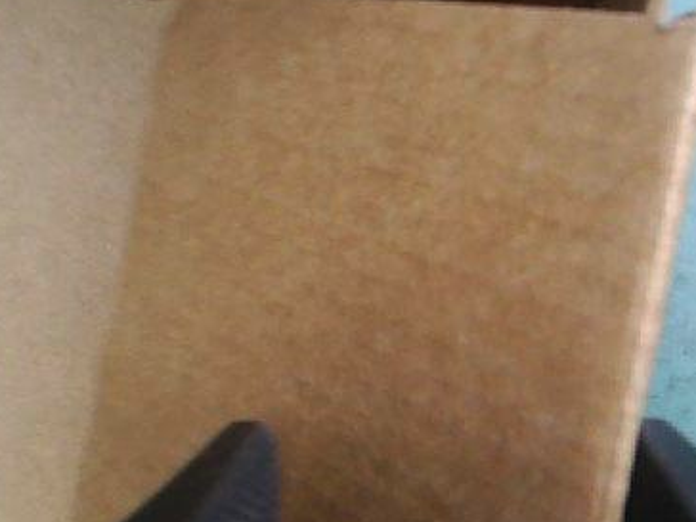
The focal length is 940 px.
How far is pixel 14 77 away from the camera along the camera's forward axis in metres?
0.244

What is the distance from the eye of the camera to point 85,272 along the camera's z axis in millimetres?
239

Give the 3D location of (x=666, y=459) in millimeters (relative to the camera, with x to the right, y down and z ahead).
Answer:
(35, 22, 103)

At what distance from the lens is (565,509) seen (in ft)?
0.338

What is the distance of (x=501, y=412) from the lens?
11.0cm

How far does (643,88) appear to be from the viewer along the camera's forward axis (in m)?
0.098

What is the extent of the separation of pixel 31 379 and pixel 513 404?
0.163m

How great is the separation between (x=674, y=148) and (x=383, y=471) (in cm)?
5.6

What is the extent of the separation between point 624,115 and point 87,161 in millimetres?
169

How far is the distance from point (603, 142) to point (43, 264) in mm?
173

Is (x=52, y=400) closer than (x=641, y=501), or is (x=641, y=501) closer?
(x=641, y=501)

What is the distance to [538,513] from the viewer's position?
0.105 meters

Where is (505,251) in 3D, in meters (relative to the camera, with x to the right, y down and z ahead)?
(0.019, -0.001, 0.111)

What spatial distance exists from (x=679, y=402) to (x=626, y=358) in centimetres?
13.0

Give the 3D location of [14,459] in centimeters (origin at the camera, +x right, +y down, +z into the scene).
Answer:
(-8.0, 4.8, 24.0)

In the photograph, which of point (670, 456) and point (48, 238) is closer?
point (670, 456)

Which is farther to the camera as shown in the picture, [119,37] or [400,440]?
[119,37]

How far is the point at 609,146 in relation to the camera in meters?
0.101

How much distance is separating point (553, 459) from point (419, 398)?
0.81 inches

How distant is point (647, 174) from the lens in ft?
0.321

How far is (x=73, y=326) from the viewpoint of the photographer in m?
0.239
